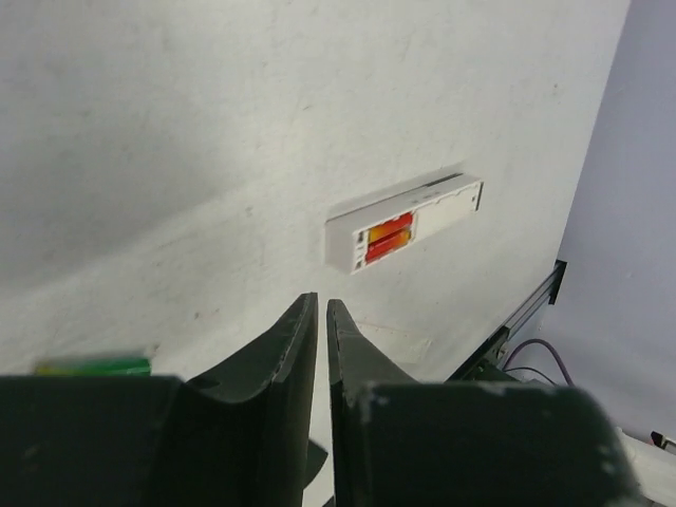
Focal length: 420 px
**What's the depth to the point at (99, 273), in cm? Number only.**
16.2

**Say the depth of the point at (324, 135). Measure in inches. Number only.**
8.7

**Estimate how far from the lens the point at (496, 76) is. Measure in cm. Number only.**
32.9

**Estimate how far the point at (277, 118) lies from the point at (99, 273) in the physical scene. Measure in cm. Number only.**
10.2

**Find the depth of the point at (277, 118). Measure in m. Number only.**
0.195

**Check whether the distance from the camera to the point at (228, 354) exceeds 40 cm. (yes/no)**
no

